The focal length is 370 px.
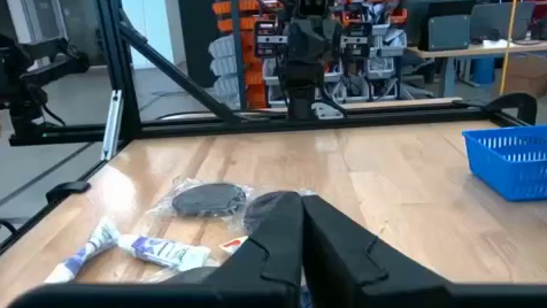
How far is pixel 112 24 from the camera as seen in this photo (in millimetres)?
687

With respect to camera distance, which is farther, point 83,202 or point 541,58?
point 541,58

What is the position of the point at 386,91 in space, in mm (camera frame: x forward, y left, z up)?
(2173, -648, 360)

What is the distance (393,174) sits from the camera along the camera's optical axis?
543mm

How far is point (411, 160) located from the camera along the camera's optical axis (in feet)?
1.901

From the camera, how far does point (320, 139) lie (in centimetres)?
68.9

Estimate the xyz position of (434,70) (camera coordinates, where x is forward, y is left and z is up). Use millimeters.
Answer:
(2384, -1015, 526)

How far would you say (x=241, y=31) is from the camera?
7.950ft

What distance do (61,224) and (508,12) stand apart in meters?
2.260

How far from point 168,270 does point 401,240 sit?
243 millimetres

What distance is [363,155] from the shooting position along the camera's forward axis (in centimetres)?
61.0

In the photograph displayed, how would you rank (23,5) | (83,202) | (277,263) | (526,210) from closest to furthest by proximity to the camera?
(277,263)
(526,210)
(83,202)
(23,5)

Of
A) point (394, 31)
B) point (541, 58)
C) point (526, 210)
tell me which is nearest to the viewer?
point (526, 210)

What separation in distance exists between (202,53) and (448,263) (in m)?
4.010

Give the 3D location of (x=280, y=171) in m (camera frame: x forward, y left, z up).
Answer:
(0.577, -0.011, -0.027)

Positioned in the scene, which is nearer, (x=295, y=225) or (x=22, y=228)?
(x=295, y=225)

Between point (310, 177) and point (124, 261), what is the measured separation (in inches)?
10.85

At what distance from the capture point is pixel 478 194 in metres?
0.478

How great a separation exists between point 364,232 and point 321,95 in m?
0.717

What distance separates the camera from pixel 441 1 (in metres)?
1.934

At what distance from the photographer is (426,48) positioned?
6.523 ft

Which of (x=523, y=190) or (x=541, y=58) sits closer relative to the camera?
(x=523, y=190)

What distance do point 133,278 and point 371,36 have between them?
1.971m
